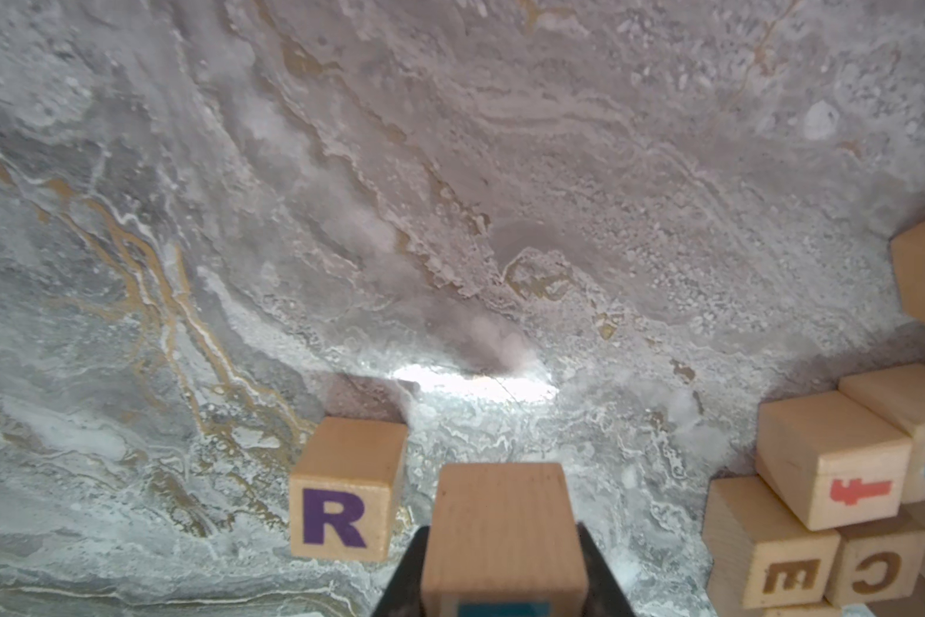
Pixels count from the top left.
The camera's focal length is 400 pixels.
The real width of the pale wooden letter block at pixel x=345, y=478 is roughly 3.1 cm.
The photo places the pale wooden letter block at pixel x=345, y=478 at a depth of 11.5 cm.
